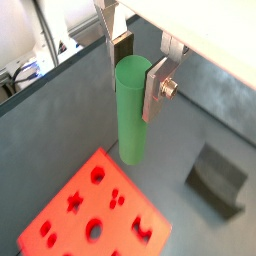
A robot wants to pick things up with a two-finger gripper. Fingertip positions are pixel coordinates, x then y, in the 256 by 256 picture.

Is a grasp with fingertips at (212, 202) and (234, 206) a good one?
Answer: No

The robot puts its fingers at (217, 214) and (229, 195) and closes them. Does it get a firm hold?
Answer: Yes

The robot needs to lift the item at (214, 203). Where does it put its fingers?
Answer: [[193, 192], [206, 175]]

